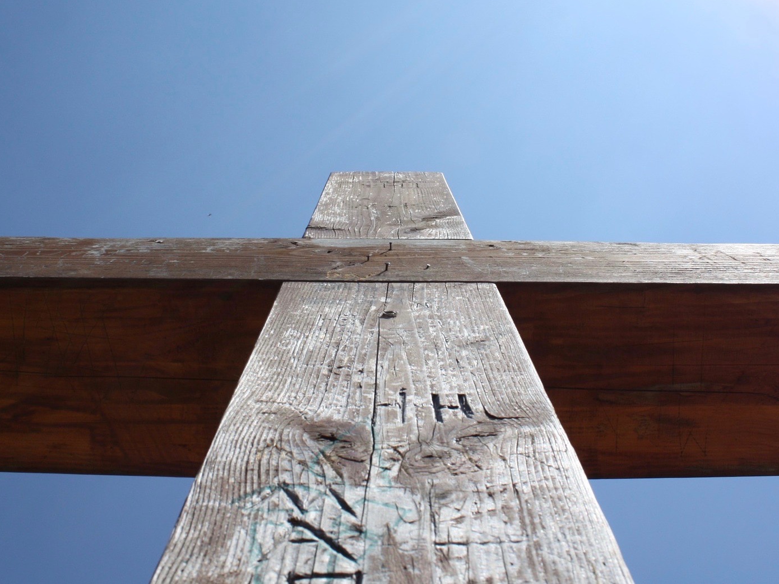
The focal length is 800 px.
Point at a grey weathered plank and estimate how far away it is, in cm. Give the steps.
Pixel: (389, 440)
Opposite edges: (224, 420), (576, 459)
Apparent span = √((576 - 224)² + (459 - 420)²) = 354 px
Physical span ≈ 20.5 cm
Depth = focal length · physical span / apparent span = 800 · 20.5 / 354 = 46.3 cm
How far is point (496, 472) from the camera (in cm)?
45.4
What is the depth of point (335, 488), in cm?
44.1
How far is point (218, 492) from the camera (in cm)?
43.5
